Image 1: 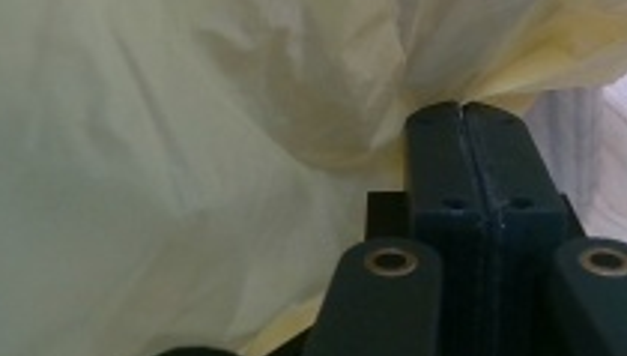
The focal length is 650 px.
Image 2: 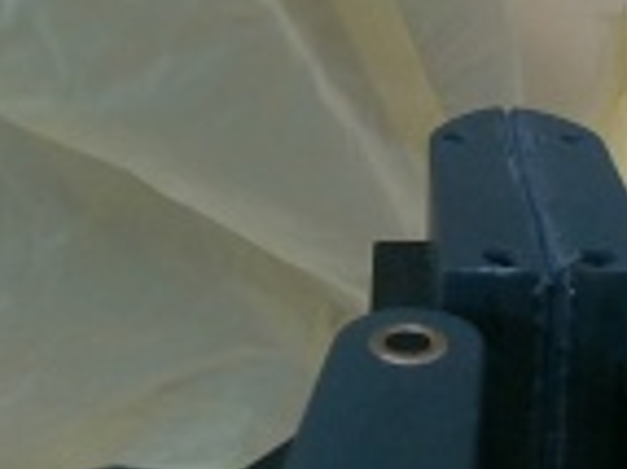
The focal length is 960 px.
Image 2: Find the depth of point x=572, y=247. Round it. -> About 0.08 metres
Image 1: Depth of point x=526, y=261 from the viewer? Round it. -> About 0.08 metres
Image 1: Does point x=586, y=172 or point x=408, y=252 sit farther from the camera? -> Point x=586, y=172
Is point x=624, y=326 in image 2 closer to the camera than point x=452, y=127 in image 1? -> Yes
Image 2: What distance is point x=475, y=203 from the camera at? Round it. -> About 0.09 metres
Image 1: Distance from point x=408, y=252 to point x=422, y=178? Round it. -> About 0.02 metres
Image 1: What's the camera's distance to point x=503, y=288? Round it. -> About 0.08 metres
